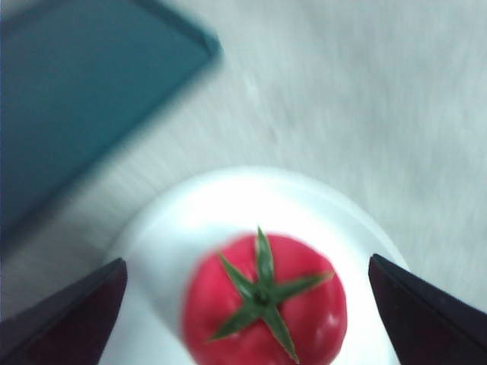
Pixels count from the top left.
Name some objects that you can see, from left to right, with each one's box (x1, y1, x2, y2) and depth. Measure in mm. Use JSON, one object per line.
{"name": "dark green tray", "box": [1, 0, 219, 236], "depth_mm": 271}
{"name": "white plate", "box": [100, 168, 407, 365], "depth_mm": 212}
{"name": "red tomato", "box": [182, 234, 347, 365], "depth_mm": 148}

